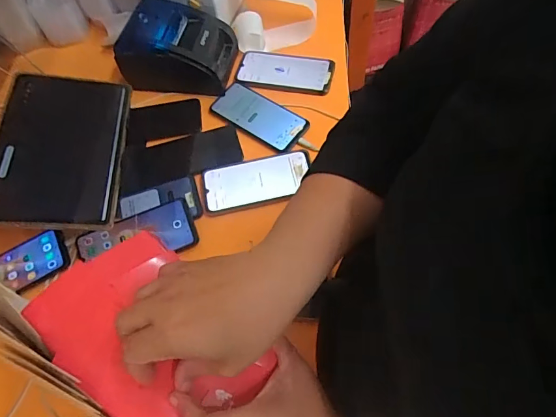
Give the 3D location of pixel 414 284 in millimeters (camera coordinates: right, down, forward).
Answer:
(150, 83, 429)

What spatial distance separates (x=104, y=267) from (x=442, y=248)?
0.331 meters

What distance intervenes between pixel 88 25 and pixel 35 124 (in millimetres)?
347

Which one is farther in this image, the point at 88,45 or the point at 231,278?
the point at 88,45

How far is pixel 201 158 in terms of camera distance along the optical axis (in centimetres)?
65.2

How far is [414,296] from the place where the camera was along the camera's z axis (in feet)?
1.410

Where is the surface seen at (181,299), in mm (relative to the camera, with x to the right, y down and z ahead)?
(-64, 60, 262)

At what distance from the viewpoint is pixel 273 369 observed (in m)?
0.328

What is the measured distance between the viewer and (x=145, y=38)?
2.049 ft

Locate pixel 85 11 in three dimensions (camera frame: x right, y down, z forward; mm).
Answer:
(-372, -382, 766)

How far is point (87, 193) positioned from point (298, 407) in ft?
1.300

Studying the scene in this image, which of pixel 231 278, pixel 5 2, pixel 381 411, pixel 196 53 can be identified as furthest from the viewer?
pixel 5 2

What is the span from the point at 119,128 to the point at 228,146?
0.166 metres

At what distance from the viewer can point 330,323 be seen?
0.448 metres

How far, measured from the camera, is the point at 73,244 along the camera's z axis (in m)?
0.572

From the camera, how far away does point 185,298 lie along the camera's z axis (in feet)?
0.860

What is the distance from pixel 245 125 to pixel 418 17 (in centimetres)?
98.6

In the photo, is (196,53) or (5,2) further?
(5,2)

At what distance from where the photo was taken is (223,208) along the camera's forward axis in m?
0.585

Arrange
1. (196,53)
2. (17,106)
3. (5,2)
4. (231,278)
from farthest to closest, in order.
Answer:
(5,2), (196,53), (17,106), (231,278)

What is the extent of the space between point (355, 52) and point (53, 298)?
1372mm

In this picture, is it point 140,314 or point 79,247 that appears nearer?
point 140,314

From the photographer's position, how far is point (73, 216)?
0.518 metres
